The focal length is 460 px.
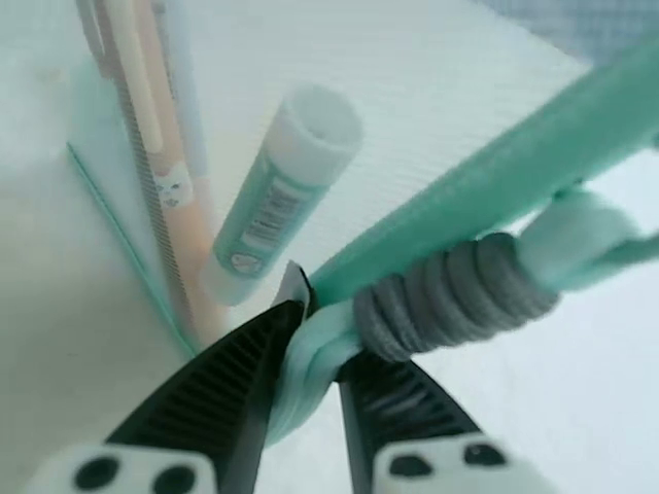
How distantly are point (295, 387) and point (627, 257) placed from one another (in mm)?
77

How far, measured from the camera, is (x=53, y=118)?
241mm

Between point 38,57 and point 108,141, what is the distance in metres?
0.071

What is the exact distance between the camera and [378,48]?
0.360 meters

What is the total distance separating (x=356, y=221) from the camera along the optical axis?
0.276 metres

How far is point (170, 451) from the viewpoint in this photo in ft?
0.252

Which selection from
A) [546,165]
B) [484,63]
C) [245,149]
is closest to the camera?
[546,165]

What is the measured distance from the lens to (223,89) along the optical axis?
0.291 m

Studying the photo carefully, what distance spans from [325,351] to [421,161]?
9.26 inches

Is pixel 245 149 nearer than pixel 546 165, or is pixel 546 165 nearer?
pixel 546 165

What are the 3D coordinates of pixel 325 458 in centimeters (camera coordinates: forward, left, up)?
(20.6, 0.7, -9.4)

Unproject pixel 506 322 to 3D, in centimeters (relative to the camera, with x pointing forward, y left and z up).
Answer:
(8.6, -3.0, -1.4)

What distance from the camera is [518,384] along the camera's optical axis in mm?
258

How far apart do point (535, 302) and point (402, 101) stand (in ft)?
0.937

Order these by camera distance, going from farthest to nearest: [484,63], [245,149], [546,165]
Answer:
[484,63], [245,149], [546,165]

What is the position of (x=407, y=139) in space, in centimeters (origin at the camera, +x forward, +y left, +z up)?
(32.5, -4.6, 7.6)

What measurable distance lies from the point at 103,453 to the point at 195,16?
30.8 cm

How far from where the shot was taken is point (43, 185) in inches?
8.76

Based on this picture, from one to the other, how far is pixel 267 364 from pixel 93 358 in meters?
0.124

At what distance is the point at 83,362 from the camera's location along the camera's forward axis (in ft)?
0.635

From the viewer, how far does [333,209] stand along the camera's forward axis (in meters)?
0.275

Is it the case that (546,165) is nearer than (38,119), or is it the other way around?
(546,165)

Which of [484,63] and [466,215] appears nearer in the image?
[466,215]
